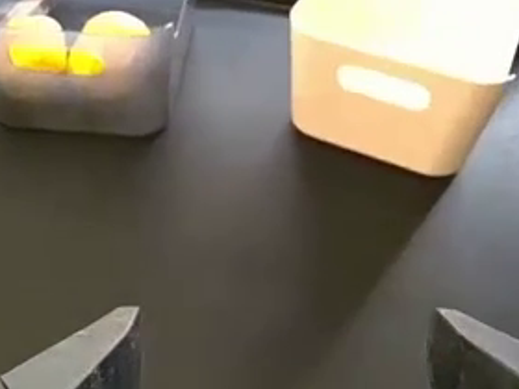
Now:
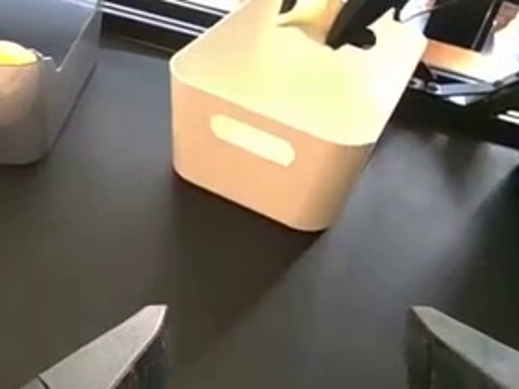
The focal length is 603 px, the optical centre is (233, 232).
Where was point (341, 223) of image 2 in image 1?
[470, 165]
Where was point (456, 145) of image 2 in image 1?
out of view
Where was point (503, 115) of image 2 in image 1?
out of view
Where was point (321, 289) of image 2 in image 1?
[462, 235]
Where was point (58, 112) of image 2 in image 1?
[173, 79]
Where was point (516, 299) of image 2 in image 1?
out of view
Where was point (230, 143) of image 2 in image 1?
[357, 94]
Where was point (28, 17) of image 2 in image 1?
out of view
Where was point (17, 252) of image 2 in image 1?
[158, 222]
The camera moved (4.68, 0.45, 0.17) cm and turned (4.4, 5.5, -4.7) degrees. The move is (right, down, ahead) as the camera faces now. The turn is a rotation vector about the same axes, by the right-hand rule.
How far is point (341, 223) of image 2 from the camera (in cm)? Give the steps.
In image 1: (470, 165)
Lens distortion: small
With the camera's turn undone = (470, 165) rotated by (-4.4, -5.5, 4.7) degrees = (407, 230)
Parallax in x = 407 − 341 = 66 px
Pixels from centre = 407 − 233 = 174 px
Depth = (focal length × move right − pixels from centre × move ahead) / parallax = (603 × 4.68 − 174 × 0.17) / 66 = (2822.04 − 29.58) / 66 = 2792.46 / 66 = 42.3 cm
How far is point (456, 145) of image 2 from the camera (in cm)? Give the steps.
In image 1: out of view, so can't triangulate
Depth by eye ≈ 51.1 cm
